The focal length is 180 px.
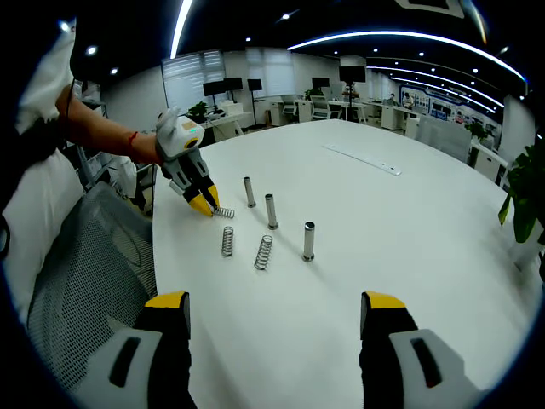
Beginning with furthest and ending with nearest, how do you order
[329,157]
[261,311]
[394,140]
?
[394,140] → [329,157] → [261,311]

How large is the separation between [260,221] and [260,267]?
98 millimetres

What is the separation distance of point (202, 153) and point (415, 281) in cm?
81.6

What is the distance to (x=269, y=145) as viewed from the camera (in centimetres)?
67.8

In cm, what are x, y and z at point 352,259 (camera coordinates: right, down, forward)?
(10.3, 6.6, 22.3)

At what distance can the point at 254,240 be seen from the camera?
0.893 feet

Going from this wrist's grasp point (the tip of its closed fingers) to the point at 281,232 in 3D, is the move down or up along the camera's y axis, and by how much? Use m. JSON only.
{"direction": "up", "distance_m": 0.028}

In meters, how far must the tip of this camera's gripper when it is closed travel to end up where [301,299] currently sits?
0.078

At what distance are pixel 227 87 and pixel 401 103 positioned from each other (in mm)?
6234

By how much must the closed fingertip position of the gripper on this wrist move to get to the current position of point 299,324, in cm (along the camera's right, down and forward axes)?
(2.1, 5.9, 3.7)

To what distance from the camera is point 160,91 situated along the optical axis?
2978mm

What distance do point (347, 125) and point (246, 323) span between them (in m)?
1.117

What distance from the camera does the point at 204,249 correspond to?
0.870 ft

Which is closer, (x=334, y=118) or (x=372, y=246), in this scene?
(x=372, y=246)

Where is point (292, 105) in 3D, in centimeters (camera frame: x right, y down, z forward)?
(41.5, -266.4, 395.0)

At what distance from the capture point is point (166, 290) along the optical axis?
0.664 feet

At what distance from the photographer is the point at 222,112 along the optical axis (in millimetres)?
2082

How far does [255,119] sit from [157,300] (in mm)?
5330

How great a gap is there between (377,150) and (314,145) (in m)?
0.243

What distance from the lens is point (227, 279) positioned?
217 mm

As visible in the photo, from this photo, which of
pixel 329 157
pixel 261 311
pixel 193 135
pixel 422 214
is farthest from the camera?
pixel 329 157

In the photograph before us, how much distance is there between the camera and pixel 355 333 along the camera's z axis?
14.2cm

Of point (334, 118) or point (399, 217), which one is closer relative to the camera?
point (399, 217)

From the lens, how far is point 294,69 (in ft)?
14.194

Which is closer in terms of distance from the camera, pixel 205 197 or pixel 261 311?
pixel 261 311

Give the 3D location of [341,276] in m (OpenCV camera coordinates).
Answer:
(0.083, 0.082, 0.204)

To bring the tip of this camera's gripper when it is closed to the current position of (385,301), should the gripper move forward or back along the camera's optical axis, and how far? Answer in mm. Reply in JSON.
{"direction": "back", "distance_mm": 45}
